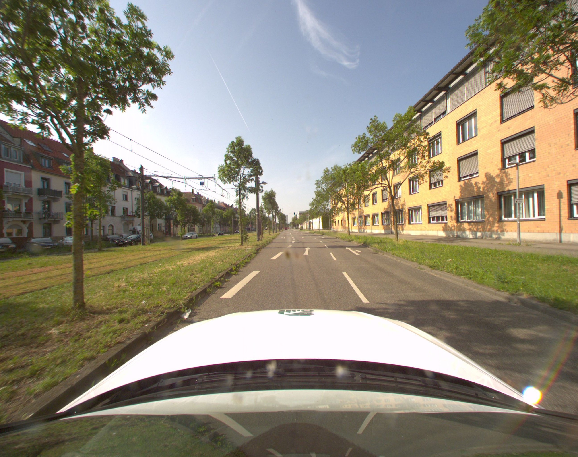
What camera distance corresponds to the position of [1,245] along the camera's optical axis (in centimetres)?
1829

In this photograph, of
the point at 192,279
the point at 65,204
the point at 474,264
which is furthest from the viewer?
the point at 65,204

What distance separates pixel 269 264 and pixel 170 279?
4.01 m

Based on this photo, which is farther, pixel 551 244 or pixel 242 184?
pixel 242 184

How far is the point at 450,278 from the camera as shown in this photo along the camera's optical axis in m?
6.37

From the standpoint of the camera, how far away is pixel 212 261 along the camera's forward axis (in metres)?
8.86

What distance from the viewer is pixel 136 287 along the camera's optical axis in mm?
5463

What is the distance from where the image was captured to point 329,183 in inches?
1117

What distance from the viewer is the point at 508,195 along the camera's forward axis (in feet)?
49.0

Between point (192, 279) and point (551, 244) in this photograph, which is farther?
point (551, 244)

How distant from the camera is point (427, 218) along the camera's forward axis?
23.0 m

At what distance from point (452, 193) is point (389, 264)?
1547 centimetres

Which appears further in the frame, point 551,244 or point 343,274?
point 551,244

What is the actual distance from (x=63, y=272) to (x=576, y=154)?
2443 centimetres

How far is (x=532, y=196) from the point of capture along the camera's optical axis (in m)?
13.7

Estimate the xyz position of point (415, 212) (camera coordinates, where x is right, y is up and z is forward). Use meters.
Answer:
(14.59, 1.71, 25.80)

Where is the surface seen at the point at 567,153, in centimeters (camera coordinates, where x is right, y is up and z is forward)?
(1456, 385, 1146)

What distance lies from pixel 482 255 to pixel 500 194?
9.60 metres

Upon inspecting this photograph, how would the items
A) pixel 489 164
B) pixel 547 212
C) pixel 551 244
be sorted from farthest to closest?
1. pixel 489 164
2. pixel 547 212
3. pixel 551 244

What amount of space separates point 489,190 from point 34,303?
23.3 metres

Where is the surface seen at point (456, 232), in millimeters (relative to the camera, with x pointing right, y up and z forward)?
(14472, -497, 19188)

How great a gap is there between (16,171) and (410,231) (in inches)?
2006

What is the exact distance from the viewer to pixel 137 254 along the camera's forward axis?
14.4 meters
